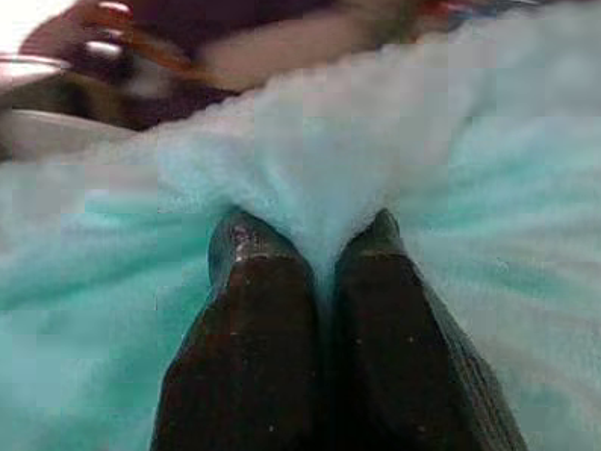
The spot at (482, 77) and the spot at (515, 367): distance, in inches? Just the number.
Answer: 2.6
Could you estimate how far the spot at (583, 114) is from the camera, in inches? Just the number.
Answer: 5.3
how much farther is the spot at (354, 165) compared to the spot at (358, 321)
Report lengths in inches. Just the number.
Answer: 1.3
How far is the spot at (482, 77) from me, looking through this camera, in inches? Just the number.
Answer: 5.4
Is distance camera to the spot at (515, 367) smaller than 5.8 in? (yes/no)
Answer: Yes.
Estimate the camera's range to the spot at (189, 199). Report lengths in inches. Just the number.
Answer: 3.9
